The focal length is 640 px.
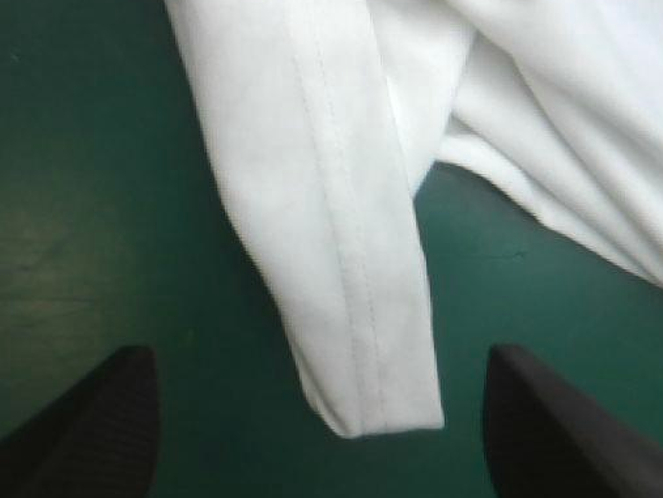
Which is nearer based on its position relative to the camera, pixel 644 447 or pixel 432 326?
pixel 644 447

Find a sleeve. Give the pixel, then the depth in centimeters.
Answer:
(356,319), 16.9 centimeters

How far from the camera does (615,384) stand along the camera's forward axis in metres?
0.191

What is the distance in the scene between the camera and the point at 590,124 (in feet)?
0.582

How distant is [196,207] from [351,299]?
0.167ft

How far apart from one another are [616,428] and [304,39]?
10.9 cm

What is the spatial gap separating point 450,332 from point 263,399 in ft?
0.189

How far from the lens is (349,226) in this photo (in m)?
0.165

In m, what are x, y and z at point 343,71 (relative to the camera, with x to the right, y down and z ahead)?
(0.003, -0.044, 0.158)

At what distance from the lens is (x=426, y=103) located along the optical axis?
0.169 meters

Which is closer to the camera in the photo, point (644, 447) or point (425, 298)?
point (644, 447)

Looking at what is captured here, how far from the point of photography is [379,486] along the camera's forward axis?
19.7cm

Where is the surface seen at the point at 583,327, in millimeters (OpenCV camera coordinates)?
(72, 22, 188)

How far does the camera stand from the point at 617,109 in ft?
0.579

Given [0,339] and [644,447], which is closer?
[644,447]

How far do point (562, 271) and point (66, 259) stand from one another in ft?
0.458

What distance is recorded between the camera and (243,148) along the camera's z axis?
0.156 meters

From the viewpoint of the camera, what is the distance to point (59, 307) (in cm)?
18.4
